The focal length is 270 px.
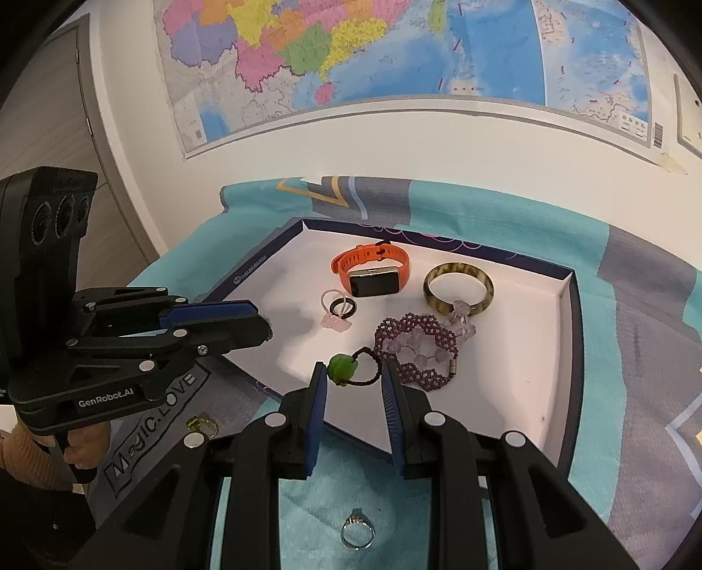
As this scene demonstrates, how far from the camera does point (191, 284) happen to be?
312mm

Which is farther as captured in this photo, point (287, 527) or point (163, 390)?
point (287, 527)

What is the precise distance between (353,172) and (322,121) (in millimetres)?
91

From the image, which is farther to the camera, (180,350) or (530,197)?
(530,197)

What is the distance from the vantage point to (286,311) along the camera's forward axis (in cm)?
23.9

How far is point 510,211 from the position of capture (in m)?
0.25

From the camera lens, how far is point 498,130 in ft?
0.71

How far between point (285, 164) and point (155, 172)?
72.4 cm

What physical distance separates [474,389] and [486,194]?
0.23 metres

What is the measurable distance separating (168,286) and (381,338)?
32.2 cm

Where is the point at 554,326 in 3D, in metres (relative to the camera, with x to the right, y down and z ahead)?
(0.163, 0.019, 0.172)

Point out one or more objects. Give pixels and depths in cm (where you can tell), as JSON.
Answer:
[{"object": "purple beaded bracelet", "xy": [417, 351]}, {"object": "silver ring", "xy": [358, 533]}, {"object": "green bead", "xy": [351, 369], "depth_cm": 12.5}, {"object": "map", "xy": [395, 57]}]

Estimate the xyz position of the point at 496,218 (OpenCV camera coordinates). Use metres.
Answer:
(0.165, -0.097, 0.265)

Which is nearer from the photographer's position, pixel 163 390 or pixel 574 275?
pixel 163 390

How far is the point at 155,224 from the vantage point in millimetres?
1066

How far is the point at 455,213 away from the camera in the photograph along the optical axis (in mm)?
292

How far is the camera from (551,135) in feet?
0.59

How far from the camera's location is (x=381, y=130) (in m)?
0.29
